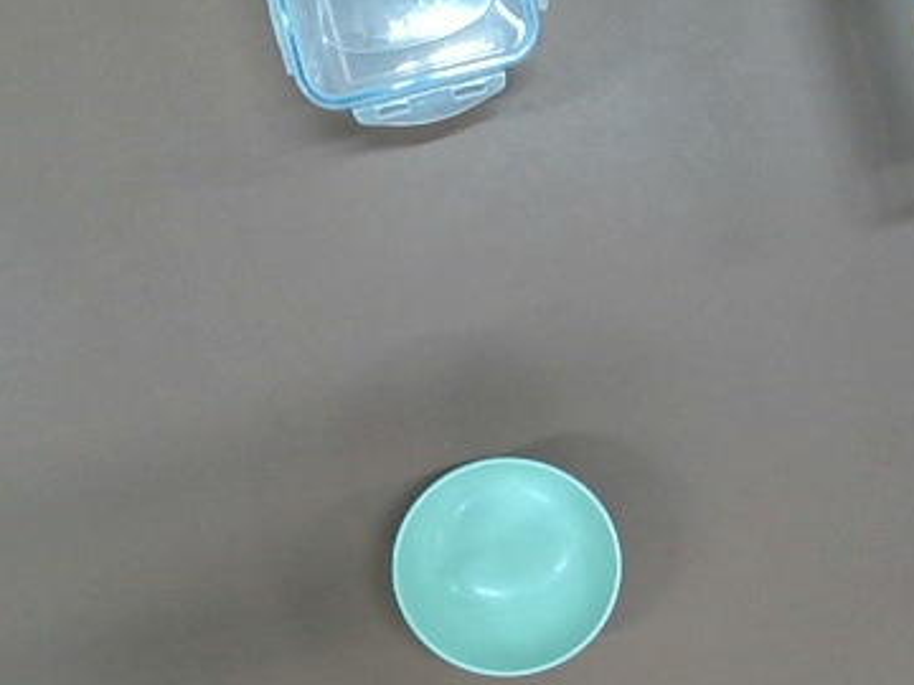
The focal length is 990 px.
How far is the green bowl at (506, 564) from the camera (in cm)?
60.4
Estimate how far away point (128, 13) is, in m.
0.56
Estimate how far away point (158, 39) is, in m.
0.56
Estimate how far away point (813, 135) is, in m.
0.59
